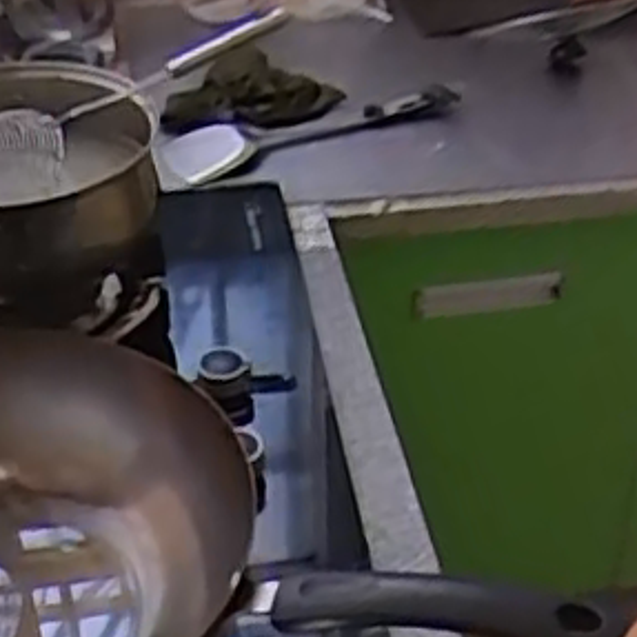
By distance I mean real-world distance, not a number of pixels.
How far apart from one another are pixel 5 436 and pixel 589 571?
98.8 cm

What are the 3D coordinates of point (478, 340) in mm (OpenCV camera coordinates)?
(178, 25, 1371)

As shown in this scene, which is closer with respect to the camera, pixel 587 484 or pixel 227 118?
pixel 227 118

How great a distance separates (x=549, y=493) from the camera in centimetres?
149.7

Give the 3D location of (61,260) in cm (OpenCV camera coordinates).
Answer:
(-20.2, -4.5, 98.2)

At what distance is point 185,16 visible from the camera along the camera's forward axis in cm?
154.0

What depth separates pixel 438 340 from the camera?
1.368 metres

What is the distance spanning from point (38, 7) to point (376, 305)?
491mm

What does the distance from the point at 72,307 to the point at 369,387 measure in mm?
259

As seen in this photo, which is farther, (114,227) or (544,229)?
(544,229)

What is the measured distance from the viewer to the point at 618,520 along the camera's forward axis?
1.524m

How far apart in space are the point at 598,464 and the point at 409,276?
0.377 meters

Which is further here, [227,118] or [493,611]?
[227,118]

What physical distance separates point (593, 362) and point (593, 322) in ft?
0.184

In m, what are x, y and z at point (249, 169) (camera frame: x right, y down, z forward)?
(-0.070, -0.152, 1.265)

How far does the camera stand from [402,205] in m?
1.204

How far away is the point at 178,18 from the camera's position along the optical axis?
1.535 meters

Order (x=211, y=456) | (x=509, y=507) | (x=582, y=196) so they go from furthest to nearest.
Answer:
(x=509, y=507)
(x=582, y=196)
(x=211, y=456)

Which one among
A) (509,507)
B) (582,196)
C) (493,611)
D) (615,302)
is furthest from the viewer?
(509,507)

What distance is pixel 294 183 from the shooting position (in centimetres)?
120.6

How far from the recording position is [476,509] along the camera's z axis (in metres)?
1.507

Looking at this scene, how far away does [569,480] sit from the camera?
4.886 feet

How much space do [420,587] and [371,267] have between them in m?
0.684
